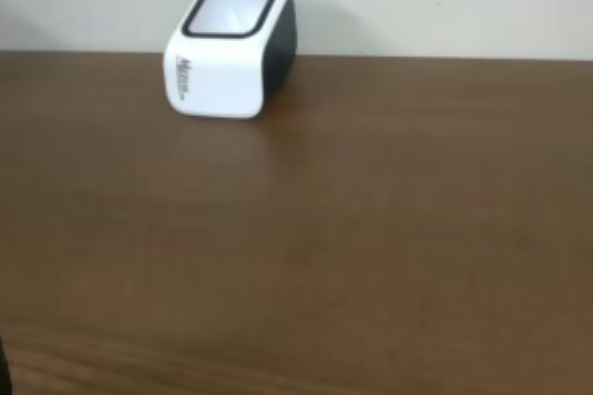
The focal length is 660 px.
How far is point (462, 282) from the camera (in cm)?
36.0
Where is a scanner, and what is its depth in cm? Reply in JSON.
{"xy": [229, 45], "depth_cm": 53.8}
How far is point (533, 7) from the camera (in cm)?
58.7
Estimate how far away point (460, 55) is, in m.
0.629
